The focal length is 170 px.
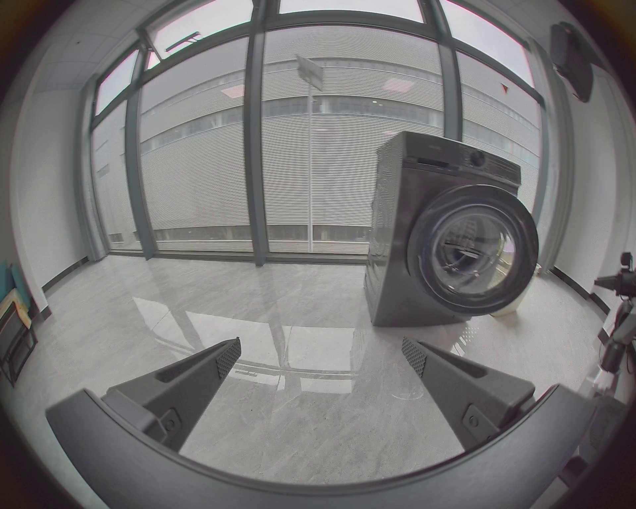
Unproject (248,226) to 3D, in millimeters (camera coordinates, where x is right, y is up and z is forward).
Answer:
(-585, 236, 1393)

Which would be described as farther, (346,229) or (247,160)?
(346,229)

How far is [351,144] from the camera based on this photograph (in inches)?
42.95

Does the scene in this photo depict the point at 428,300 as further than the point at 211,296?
No

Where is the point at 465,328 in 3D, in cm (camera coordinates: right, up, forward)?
(80.0, -40.3, 69.7)

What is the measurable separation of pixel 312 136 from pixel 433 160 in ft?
3.077

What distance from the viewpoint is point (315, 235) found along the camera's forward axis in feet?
4.592

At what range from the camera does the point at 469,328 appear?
27.33 inches

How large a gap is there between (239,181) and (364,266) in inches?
47.86

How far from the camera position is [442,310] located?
0.692 meters

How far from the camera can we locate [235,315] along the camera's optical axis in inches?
33.58

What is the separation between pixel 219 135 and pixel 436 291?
177.5cm

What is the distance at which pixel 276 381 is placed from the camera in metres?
0.541

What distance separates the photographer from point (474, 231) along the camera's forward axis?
54.3 centimetres

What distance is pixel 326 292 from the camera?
1052mm

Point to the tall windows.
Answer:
(192, 165)

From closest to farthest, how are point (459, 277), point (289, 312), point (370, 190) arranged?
point (459, 277) < point (289, 312) < point (370, 190)

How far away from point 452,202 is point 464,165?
0.136 m
